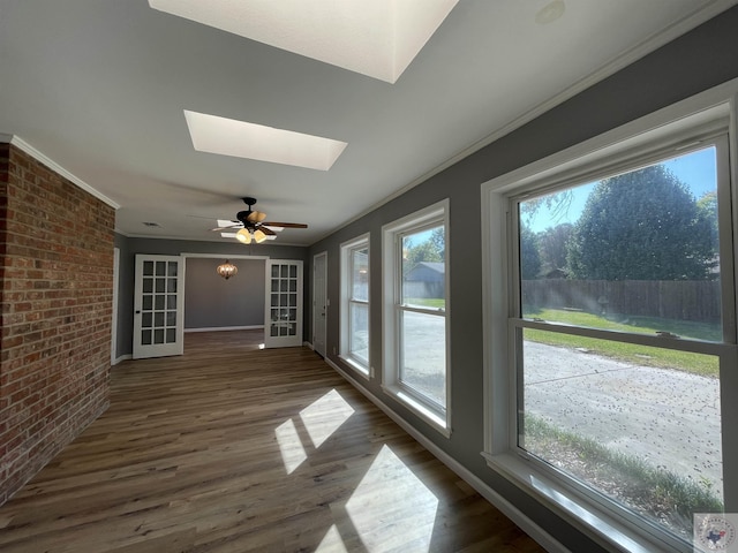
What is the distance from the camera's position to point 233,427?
9.68 feet

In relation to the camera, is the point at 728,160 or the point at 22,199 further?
the point at 22,199

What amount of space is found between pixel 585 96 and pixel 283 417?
3.56m

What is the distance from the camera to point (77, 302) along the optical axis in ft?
9.02

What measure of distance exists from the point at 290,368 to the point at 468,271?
3.98 m

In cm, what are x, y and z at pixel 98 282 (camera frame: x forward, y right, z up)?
(317, -288, -7)

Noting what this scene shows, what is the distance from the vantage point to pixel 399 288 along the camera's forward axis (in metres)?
3.38

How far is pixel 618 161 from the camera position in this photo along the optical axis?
4.67 feet

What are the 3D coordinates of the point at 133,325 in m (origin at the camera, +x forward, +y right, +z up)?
(5.64, -4.47, -0.93)

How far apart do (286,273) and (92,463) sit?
15.8 feet

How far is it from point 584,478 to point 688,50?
1.98 metres

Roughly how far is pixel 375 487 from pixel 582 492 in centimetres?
125

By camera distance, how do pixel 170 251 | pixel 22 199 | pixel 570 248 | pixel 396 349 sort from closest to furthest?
1. pixel 570 248
2. pixel 22 199
3. pixel 396 349
4. pixel 170 251

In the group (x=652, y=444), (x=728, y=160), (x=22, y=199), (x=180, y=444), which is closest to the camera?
(x=728, y=160)

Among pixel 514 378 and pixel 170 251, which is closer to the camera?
pixel 514 378

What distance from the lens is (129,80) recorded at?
1.40 meters

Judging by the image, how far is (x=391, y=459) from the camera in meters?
2.43

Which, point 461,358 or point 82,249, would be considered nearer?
point 461,358

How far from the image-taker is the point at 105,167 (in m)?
2.45

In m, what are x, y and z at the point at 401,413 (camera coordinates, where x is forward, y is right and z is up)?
(3.02, 0.33, -1.39)

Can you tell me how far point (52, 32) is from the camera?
1.13 m

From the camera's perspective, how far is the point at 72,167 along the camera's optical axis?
2438mm

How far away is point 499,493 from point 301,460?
4.86ft
